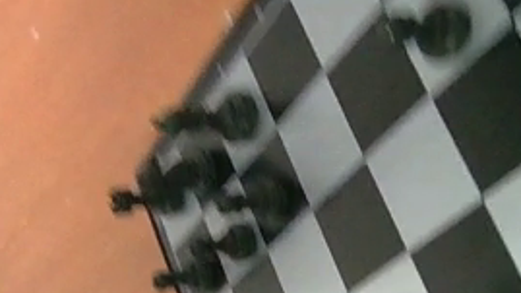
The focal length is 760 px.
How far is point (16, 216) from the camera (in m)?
0.55
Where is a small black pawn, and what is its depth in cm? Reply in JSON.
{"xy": [442, 33], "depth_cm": 19.0}
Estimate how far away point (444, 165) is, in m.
0.20
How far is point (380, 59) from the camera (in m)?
0.22
